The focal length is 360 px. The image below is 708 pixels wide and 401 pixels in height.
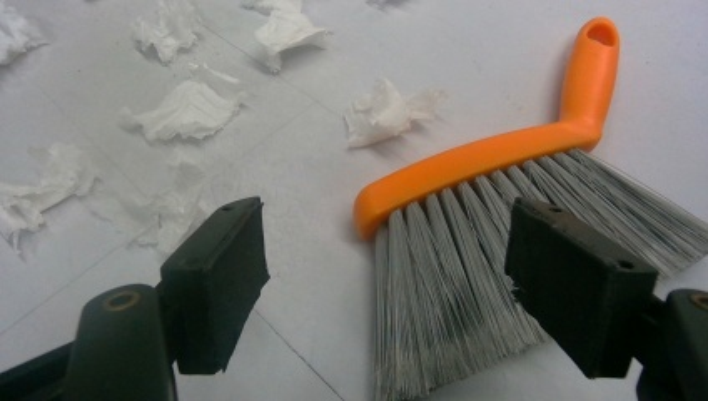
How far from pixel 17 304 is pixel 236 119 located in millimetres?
111

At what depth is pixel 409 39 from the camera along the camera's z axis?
0.715 ft

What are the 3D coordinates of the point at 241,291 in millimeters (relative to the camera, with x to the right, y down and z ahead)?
(-25, 20, 80)

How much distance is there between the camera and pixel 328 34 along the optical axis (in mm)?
217

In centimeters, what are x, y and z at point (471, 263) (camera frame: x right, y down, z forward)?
(4.2, 2.2, 12.7)

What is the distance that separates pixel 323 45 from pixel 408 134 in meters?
0.081

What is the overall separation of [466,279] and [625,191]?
0.256ft

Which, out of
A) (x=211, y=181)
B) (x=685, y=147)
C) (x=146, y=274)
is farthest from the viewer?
(x=685, y=147)

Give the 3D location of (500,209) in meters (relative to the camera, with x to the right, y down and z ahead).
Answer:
(0.057, 0.003, 0.138)

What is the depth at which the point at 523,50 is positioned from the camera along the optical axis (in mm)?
216

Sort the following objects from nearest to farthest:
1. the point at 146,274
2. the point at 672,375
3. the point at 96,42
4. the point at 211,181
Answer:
1. the point at 672,375
2. the point at 146,274
3. the point at 211,181
4. the point at 96,42

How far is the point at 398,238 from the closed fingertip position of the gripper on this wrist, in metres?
0.024

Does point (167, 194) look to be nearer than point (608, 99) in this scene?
Yes

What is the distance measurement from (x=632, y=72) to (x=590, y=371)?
212 mm

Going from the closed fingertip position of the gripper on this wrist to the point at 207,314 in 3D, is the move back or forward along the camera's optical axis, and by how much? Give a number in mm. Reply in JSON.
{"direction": "back", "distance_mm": 46}

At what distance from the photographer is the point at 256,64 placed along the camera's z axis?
0.201 metres

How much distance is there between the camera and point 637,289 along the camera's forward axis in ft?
0.212

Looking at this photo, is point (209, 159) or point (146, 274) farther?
point (209, 159)

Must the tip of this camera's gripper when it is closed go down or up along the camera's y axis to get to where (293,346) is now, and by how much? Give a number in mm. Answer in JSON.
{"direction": "down", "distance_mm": 42}

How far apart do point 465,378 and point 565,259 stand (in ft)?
0.199

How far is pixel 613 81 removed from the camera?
18.3cm

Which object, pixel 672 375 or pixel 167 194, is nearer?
pixel 672 375

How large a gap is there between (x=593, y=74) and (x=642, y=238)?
0.301ft

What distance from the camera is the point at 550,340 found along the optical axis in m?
0.128

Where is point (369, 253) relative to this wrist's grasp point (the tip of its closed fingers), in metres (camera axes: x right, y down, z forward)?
(-0.002, 0.012, 0.032)

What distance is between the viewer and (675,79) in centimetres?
20.8

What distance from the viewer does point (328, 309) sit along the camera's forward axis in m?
0.132
